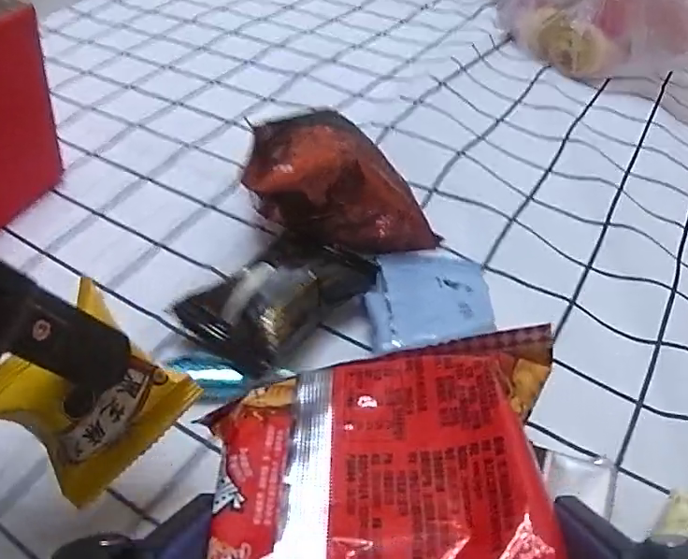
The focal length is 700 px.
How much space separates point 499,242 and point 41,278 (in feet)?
0.751

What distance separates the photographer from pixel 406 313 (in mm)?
285

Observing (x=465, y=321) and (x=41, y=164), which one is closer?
(x=465, y=321)

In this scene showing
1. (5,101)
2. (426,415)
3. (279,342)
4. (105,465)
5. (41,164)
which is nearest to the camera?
(426,415)

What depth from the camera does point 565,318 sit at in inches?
12.30

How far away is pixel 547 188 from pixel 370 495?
0.306m

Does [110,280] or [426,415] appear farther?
[110,280]

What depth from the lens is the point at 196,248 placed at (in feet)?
1.108

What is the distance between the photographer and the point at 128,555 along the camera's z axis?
93mm

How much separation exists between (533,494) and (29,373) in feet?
0.455

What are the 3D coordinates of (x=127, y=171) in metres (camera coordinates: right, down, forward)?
(-0.124, -0.063, 0.385)

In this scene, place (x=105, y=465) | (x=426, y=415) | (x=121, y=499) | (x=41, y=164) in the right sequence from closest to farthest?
(x=426, y=415) → (x=105, y=465) → (x=121, y=499) → (x=41, y=164)

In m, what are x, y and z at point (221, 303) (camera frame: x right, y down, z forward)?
(-0.049, 0.009, 0.273)

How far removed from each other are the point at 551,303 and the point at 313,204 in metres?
0.121

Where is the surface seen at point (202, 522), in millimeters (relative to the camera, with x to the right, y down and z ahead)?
(-26, 44, 120)

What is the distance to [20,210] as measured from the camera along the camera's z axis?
0.350 metres

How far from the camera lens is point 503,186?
0.386 metres

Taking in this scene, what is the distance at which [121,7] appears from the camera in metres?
0.577

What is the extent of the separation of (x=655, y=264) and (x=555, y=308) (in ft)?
0.245

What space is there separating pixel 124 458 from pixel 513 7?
50.1 centimetres

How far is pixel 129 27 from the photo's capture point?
0.542m

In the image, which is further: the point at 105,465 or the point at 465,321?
the point at 465,321

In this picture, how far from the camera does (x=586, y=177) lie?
0.408m
